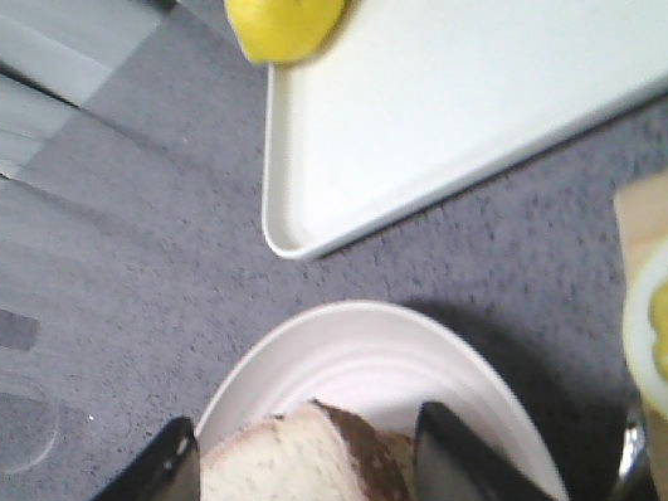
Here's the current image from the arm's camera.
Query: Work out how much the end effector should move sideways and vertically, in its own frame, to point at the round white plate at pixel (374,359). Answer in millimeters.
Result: 25 millimetres to the right, 38 millimetres down
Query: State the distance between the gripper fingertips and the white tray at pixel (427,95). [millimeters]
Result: about 209 millimetres
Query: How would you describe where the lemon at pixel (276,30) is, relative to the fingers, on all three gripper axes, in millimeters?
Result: 17 millimetres to the left, 82 millimetres up, 256 millimetres forward
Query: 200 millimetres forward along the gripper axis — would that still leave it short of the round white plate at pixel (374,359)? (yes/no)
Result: no
